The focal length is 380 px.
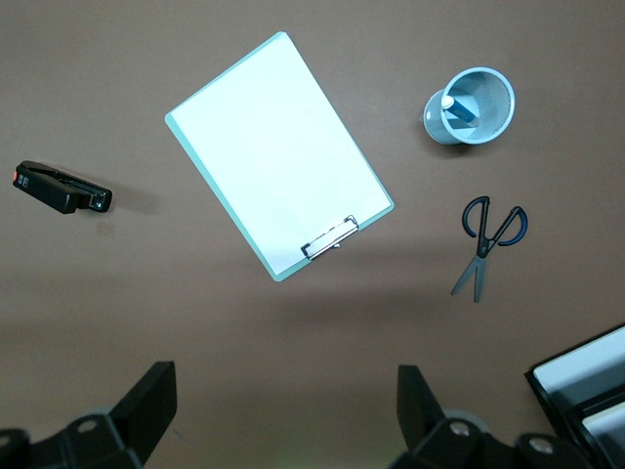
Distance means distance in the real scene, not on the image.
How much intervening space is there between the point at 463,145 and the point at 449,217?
0.108m

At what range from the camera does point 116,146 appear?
58.5 cm

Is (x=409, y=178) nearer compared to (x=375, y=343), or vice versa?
(x=409, y=178)

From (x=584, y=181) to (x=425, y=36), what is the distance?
31.5cm

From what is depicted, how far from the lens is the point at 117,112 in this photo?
577 mm

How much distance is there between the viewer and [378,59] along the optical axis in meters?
0.544

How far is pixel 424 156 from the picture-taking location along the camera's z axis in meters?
0.561

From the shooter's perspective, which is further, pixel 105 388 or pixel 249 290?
pixel 105 388

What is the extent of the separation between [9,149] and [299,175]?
0.465m

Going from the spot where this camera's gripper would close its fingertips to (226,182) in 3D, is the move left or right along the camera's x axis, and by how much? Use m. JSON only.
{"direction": "left", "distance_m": 0.126}

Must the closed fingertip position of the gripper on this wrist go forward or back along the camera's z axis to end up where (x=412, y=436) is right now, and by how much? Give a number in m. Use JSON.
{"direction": "back", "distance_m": 0.038}

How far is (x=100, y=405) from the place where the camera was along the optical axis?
2.141ft

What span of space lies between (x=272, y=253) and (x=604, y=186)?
505mm

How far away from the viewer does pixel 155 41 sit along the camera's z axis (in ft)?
1.832

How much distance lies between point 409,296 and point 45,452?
1.775ft

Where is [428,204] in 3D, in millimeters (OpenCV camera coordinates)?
(171, -48, 571)

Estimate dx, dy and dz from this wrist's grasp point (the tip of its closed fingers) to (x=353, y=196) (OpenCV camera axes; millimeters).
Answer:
(69, -119, 410)

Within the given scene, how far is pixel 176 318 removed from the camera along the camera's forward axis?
0.621 meters

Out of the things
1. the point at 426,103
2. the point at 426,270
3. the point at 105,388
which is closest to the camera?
the point at 426,103

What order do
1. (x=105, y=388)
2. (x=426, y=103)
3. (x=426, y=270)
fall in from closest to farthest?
1. (x=426, y=103)
2. (x=426, y=270)
3. (x=105, y=388)

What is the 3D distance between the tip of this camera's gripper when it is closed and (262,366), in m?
0.493

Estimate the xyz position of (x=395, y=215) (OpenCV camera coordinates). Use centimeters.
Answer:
(12.2, -3.2, 57.6)

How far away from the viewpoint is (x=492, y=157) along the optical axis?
21.86 inches

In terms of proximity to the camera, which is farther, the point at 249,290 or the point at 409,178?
the point at 249,290

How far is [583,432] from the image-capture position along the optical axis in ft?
1.602

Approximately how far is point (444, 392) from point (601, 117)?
47.5 cm

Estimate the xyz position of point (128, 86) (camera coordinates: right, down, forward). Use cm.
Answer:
(-28.4, -22.8, 57.0)
